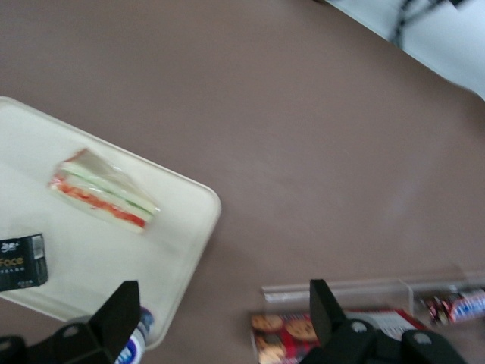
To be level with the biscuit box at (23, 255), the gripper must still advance 0.24 m.
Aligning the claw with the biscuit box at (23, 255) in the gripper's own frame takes 0.31 m to the left and 0.08 m down.
